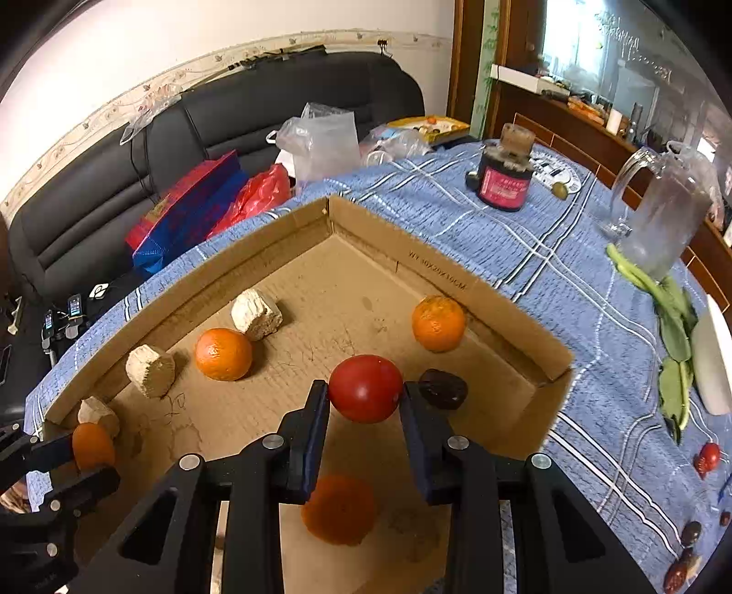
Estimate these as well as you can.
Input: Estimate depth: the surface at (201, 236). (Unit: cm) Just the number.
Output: 54.5
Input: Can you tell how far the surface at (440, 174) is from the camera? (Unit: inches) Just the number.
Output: 10.8
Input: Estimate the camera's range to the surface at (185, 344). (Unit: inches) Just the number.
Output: 6.6
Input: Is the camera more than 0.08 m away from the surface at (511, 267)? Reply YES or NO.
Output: YES
